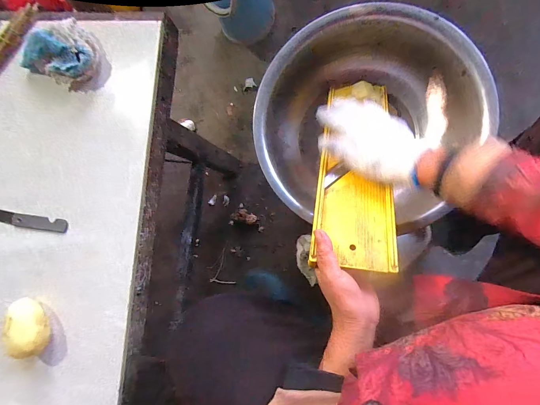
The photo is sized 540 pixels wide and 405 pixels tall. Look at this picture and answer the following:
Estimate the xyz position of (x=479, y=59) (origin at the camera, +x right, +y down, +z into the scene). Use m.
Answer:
(0.293, -0.200, 0.391)

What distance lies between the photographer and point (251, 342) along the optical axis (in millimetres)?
747

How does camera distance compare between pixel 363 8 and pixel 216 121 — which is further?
pixel 216 121

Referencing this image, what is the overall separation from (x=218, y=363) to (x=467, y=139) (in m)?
0.689

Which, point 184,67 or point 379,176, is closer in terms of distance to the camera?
point 379,176

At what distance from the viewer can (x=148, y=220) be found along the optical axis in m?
0.411

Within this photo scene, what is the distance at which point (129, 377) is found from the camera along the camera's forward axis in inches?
18.26

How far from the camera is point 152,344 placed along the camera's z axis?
51.4 centimetres

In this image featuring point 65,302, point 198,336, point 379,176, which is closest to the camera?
point 379,176

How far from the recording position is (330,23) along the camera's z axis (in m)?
0.419

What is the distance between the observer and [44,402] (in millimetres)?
413

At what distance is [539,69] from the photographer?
0.717 meters

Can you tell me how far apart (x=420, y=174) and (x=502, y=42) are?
72.0cm

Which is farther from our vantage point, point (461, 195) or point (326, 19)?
point (326, 19)

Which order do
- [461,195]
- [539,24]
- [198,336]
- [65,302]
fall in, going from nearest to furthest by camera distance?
[461,195], [65,302], [198,336], [539,24]

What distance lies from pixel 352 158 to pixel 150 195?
288mm

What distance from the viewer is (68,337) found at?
1.319 ft

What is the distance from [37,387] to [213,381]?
0.351 meters

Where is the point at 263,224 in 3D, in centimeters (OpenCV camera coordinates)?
(-1.7, 6.0, 77.8)

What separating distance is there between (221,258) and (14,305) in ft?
1.539

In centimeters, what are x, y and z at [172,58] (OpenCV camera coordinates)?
(-15.0, -22.1, 42.9)

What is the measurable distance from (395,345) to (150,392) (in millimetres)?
469

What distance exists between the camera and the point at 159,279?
53.2cm
